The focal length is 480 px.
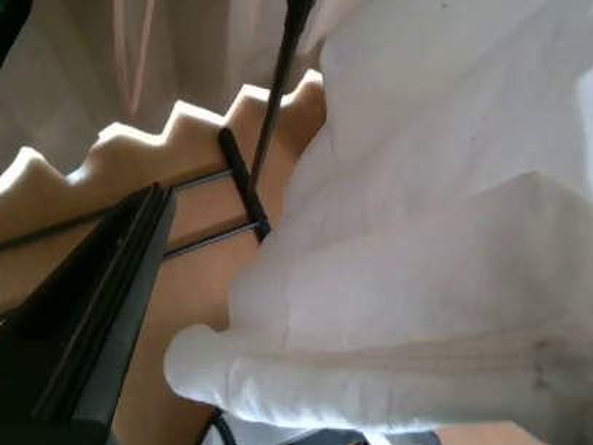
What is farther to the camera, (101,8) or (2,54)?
(101,8)

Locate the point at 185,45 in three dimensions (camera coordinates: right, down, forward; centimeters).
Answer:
(-24.4, -38.8, 105.1)

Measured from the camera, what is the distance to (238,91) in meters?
1.35

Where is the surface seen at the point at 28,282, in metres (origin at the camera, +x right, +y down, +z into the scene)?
(-0.642, 0.142, 1.160)

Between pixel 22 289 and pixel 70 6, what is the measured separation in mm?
680

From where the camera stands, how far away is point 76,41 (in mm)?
904

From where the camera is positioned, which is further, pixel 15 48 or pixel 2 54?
pixel 15 48

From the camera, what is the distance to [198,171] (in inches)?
51.62

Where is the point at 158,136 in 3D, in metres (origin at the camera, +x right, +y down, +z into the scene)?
(-0.379, -0.237, 1.317)

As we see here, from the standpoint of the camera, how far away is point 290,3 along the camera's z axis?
0.56 meters

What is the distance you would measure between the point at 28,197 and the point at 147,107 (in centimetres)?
38.8

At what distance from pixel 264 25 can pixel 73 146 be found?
54.0 cm

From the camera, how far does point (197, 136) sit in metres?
1.34

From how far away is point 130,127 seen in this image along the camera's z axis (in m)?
1.27

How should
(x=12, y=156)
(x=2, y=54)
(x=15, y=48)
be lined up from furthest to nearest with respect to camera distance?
1. (x=12, y=156)
2. (x=15, y=48)
3. (x=2, y=54)

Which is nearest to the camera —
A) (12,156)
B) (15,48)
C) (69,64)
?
(15,48)

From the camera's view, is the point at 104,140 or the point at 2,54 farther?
the point at 104,140

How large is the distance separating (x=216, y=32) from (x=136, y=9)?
0.18m

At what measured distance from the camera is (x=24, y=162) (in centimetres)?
122.9

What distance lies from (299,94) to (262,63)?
198 mm

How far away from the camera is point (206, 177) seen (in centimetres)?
129.7

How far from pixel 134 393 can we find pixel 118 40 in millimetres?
783

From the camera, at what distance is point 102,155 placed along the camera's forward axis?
4.174 ft
